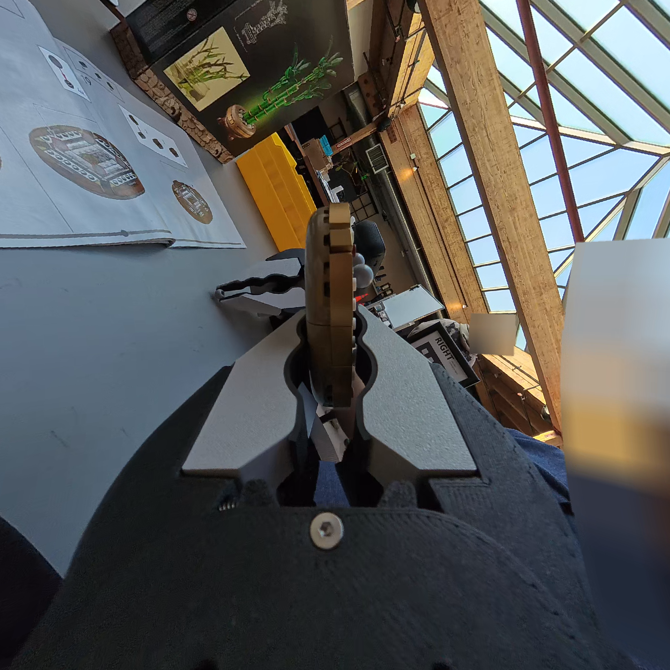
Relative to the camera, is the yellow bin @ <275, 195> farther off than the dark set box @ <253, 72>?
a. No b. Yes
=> b.
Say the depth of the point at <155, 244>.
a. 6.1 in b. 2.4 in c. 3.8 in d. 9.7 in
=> d.
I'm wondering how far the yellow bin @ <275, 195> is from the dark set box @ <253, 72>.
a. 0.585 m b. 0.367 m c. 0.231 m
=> c.
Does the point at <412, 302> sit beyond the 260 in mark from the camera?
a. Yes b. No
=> b.
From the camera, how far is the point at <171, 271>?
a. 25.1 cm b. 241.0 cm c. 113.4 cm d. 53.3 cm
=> a.
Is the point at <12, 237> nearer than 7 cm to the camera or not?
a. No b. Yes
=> a.
